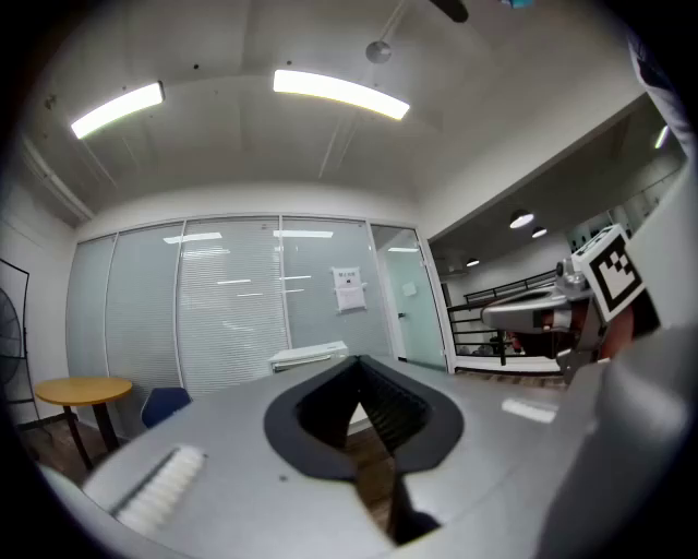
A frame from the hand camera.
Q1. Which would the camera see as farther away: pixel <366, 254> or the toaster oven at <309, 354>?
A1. Pixel <366, 254>.

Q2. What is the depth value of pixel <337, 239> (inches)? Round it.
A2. Around 74 in.

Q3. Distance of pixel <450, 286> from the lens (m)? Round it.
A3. Around 6.11 m.

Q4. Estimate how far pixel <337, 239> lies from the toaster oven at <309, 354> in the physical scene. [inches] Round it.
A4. Around 54 in.

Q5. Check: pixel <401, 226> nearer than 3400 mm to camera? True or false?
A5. True.

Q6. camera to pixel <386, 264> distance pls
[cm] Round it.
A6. Around 277 cm.

